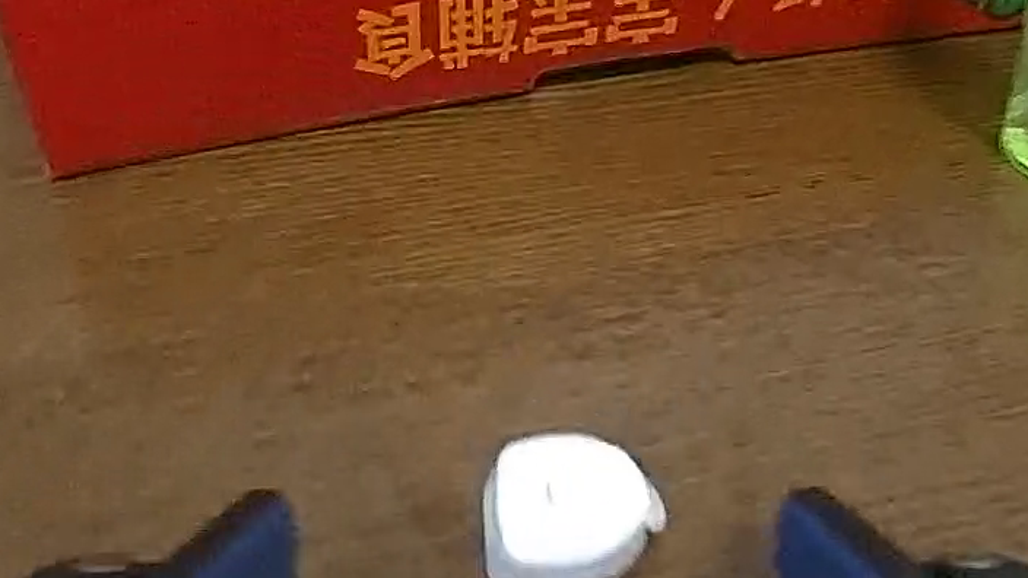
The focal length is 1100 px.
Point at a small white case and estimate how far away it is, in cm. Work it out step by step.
Location: (567, 536)
Edges: (481, 517), (666, 517)
Size in pixels = 666 - 481 = 185 px
Actual size ≈ 2.9 cm
Distance from the camera = focal length · actual size / size in pixels = 1100 · 2.9 / 185 = 17.2 cm
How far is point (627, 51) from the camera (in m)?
0.284
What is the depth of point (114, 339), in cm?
21.4
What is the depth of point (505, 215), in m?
0.245
